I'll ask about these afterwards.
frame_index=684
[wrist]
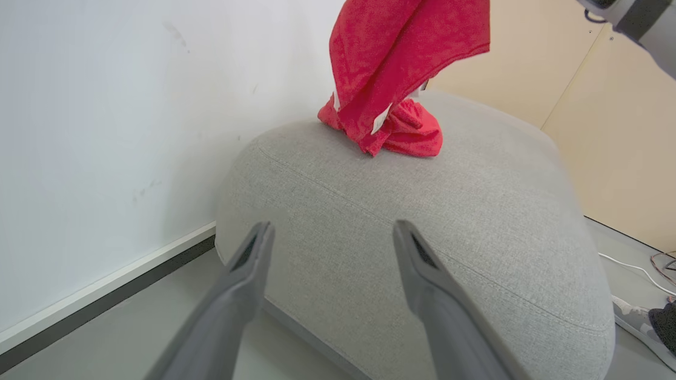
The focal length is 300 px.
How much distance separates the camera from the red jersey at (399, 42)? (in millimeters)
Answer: ~323 millimeters.
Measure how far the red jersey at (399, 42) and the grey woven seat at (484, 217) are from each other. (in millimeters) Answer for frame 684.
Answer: ~229 millimeters.
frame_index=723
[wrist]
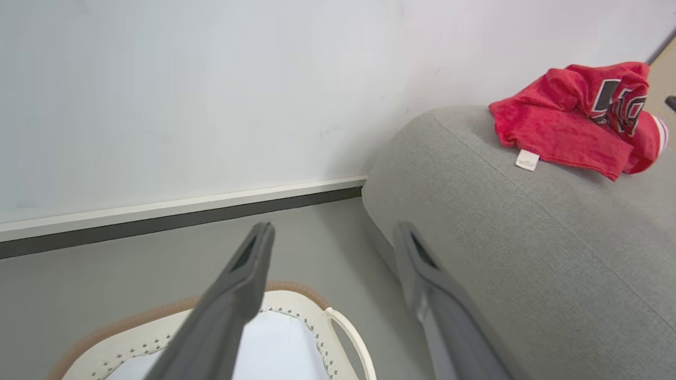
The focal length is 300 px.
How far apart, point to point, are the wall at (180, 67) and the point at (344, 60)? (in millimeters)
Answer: ~258 millimeters.
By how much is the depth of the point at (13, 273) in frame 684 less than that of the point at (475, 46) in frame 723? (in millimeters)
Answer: 316 millimeters.
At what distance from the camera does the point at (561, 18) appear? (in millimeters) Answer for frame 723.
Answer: ~728 millimeters.
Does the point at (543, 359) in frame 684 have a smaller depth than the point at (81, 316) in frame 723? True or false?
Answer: True.
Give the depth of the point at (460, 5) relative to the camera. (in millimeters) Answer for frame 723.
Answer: ~556 millimeters.
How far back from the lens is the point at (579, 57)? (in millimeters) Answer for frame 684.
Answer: ~1248 millimeters.
